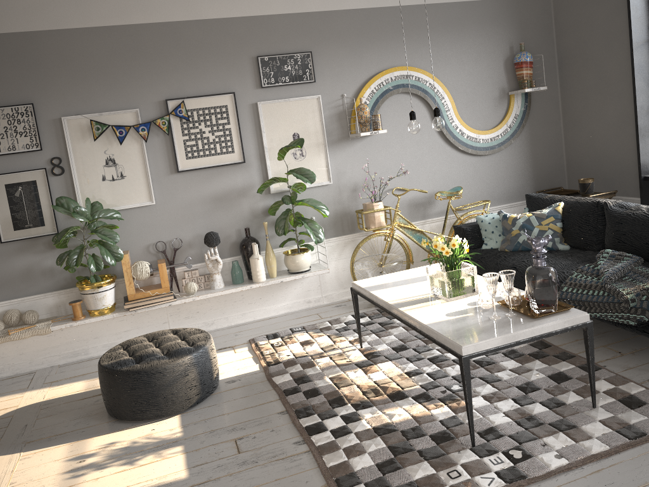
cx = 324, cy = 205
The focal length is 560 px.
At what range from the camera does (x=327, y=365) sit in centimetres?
373

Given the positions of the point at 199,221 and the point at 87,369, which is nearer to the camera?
the point at 87,369

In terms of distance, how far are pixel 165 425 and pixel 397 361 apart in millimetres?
1475

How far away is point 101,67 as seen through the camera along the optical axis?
4477 mm

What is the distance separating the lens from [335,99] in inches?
200

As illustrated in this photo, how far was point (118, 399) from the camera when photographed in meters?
3.31

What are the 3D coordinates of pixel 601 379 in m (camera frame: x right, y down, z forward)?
(1.52, 0.95, 3.07)

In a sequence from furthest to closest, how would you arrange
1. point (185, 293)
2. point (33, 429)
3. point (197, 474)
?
point (185, 293) → point (33, 429) → point (197, 474)

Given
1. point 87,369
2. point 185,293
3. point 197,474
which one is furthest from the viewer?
point 185,293

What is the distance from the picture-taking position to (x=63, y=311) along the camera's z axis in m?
4.53

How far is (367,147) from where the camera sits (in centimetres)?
522

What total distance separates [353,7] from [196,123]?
1.77 meters

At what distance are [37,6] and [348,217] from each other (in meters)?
3.07

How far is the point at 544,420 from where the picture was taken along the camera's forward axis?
9.01 feet

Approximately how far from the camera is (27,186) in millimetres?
4362

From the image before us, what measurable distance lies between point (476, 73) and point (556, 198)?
158 cm

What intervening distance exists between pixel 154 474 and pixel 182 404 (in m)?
0.60

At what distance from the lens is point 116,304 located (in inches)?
183

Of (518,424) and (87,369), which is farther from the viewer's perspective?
(87,369)

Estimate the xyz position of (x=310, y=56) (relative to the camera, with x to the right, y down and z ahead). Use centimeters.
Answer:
(-13, -132, 496)

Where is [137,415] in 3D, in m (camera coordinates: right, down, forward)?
(-1.10, 1.24, 3.30)

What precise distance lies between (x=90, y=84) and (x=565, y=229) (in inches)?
154

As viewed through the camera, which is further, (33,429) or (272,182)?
(272,182)
